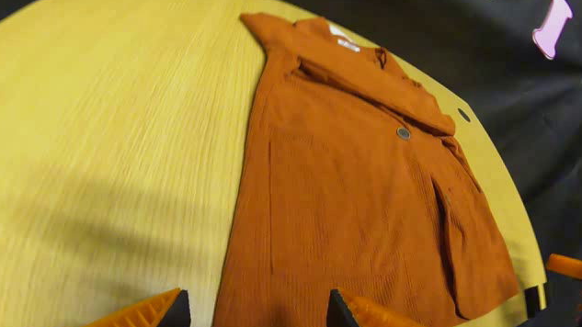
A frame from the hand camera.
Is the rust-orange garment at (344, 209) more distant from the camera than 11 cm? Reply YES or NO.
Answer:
YES
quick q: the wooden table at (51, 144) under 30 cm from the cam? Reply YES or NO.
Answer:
YES
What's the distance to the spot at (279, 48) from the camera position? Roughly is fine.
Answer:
I'd estimate 36 cm.
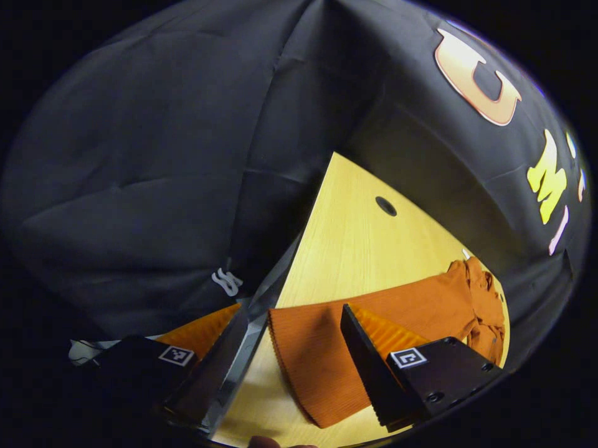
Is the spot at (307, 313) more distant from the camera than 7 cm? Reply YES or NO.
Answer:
YES
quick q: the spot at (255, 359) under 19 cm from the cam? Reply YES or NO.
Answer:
YES
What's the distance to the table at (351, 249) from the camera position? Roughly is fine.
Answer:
I'd estimate 21 cm.
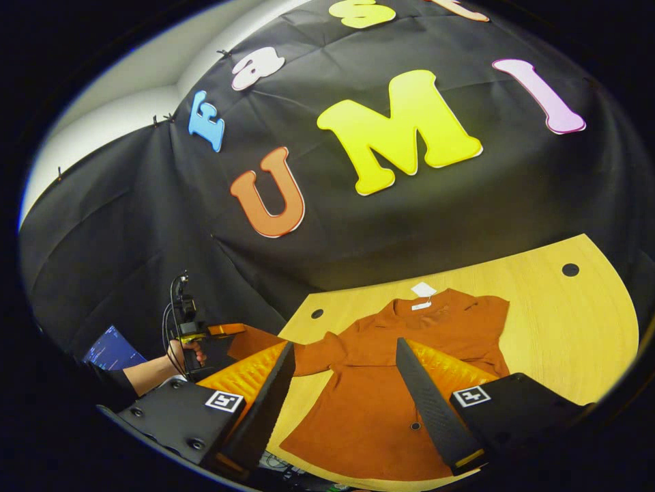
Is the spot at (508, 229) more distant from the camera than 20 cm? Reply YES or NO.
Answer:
YES
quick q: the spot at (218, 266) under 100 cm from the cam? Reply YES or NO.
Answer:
YES
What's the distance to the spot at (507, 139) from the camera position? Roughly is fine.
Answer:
I'd estimate 20 cm.
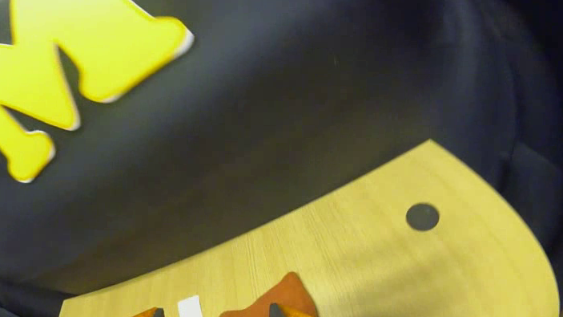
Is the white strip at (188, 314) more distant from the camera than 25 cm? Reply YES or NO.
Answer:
YES
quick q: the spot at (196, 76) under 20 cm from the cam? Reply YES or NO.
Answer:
NO
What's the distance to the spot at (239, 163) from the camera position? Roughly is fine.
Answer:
I'd estimate 38 cm.
